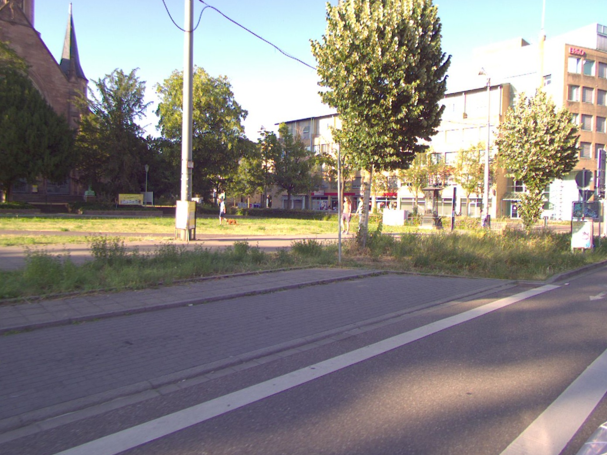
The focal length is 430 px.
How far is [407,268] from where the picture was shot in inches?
425

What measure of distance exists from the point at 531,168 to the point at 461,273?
13914mm

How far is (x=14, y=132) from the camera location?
3185 cm

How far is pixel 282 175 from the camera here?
5174 cm

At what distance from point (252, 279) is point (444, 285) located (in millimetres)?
3774

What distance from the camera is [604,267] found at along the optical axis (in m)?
12.9

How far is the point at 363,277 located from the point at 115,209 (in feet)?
117

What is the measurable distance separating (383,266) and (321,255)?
1557 mm

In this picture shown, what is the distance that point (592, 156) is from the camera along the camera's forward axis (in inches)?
2374

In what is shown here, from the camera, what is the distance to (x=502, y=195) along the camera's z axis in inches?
2718

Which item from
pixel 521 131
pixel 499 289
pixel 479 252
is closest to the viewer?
pixel 499 289

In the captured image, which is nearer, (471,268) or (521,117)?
(471,268)

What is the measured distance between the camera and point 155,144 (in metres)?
42.1

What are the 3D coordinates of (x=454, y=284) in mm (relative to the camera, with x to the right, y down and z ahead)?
(3001, 1088, 9031)

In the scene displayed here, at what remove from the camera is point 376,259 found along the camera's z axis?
11518 mm

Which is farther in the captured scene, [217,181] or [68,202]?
[217,181]

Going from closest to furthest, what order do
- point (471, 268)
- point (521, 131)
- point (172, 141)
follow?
point (471, 268) → point (521, 131) → point (172, 141)

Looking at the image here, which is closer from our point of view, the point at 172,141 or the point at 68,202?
the point at 68,202

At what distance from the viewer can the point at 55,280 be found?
21.6ft

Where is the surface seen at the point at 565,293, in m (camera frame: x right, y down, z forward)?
(4.78, 1.16, 8.45)

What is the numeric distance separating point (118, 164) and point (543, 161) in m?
35.2

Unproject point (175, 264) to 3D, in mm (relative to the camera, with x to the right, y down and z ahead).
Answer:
(-2621, 729, 8655)

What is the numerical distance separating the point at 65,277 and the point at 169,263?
212 centimetres
